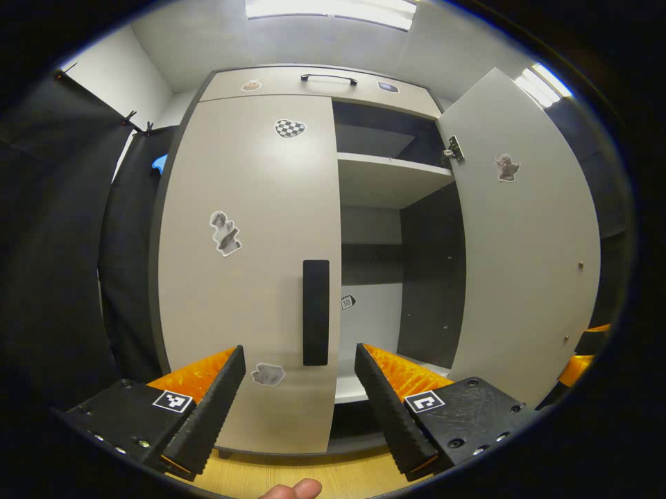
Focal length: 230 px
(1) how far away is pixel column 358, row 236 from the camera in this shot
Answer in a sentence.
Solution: In camera coordinates, pixel column 358, row 236 has a depth of 59.1 cm.
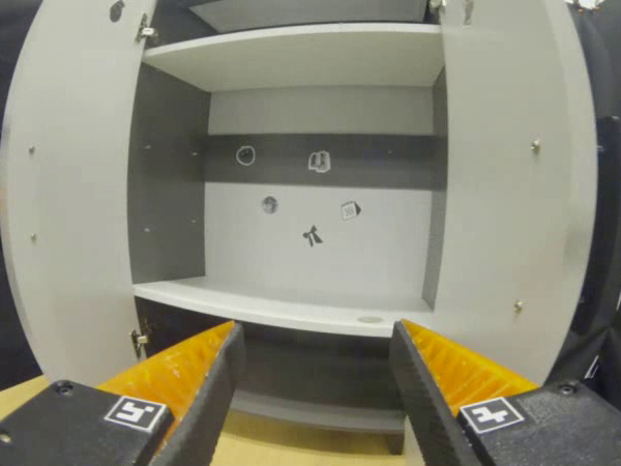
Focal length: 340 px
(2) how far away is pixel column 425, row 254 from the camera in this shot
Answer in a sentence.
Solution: In camera coordinates, pixel column 425, row 254 has a depth of 42.9 cm.
